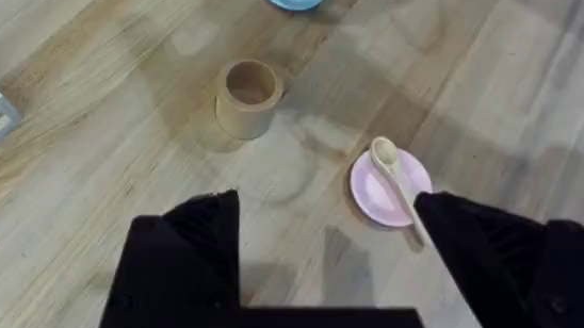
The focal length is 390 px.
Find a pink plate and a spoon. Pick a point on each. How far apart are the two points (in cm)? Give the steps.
Pink plate: pixel (374, 195), depth ≈ 37.2 cm
Spoon: pixel (384, 148), depth ≈ 37.5 cm
Difference in the image plane ≈ 4.6 cm
Depth difference = 37.5 - 37.2 = 0.3 cm
Straight-line distance = √(difference in the image plane² + depth difference²) = √(4.6² + 0.3²) = 4.6 cm
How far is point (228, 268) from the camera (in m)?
0.154
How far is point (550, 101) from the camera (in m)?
0.433
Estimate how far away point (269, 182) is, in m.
0.371
